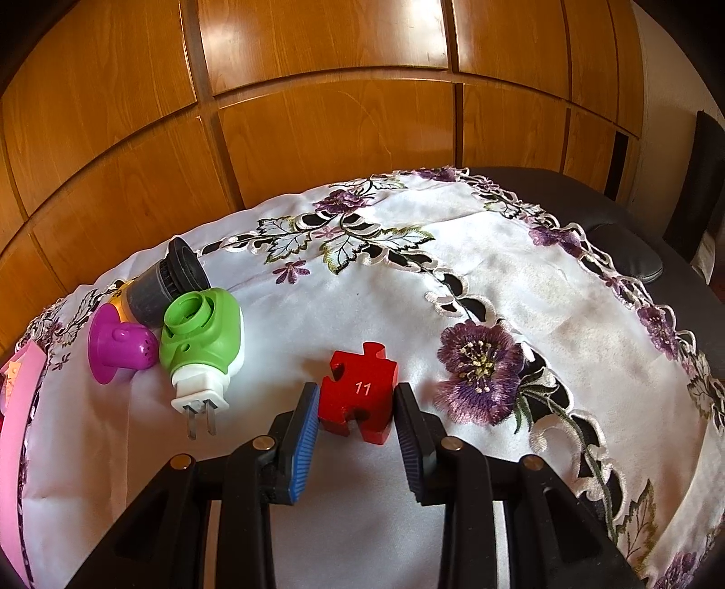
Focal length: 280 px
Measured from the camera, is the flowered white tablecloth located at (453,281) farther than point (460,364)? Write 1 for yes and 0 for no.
1
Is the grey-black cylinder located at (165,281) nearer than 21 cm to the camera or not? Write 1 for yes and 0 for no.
1
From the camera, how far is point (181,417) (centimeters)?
~12.6 cm
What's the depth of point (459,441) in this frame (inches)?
~3.0 in
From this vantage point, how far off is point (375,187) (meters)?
~0.311 m
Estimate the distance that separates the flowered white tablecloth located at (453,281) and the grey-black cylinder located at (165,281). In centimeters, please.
~19.8 cm
